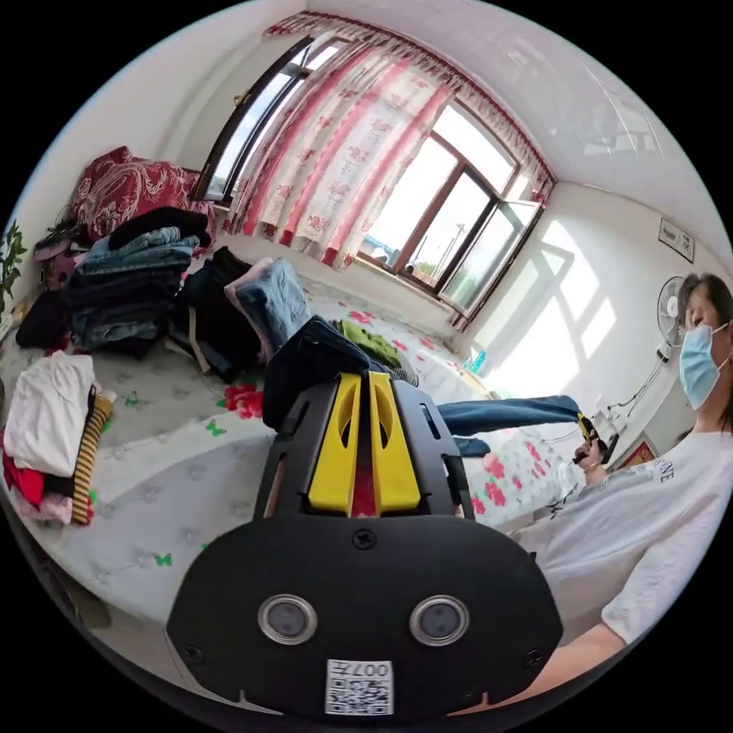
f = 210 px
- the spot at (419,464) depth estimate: 7.2 centimeters.
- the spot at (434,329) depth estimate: 226.0 centimeters.
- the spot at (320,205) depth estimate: 122.7 centimeters.
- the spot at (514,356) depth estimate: 173.8 centimeters.
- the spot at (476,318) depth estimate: 211.2 centimeters.
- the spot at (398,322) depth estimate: 201.1 centimeters.
